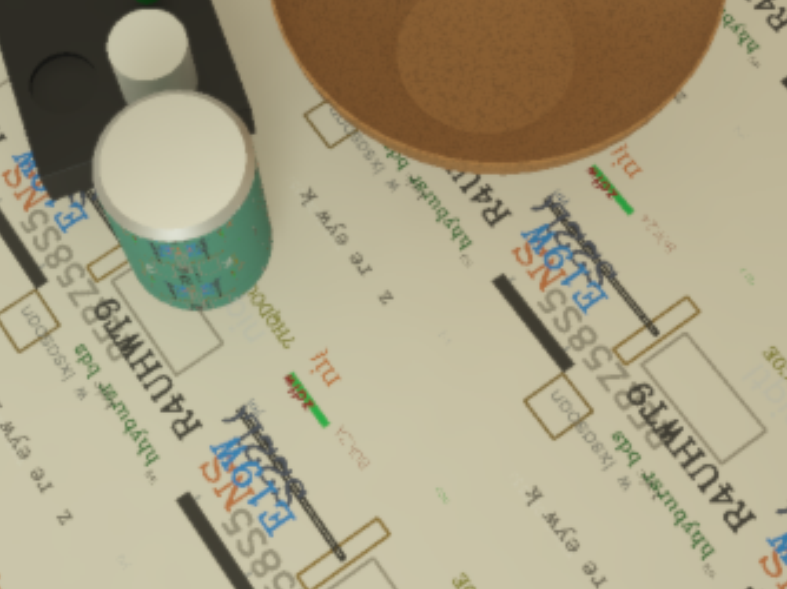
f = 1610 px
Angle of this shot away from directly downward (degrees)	18 deg
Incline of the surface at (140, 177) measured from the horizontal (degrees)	0 deg
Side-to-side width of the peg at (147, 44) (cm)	4 centimetres
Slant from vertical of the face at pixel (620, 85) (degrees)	36 deg
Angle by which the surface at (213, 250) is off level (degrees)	90 deg
